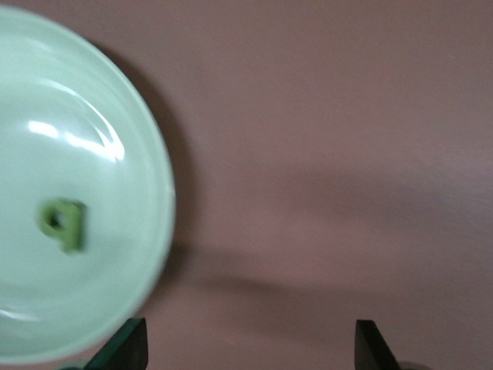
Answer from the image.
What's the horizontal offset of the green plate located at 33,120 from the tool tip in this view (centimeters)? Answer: 13.5 centimeters to the left, approximately.
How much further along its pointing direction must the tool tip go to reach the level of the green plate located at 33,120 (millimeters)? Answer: Approximately 58 millimeters.
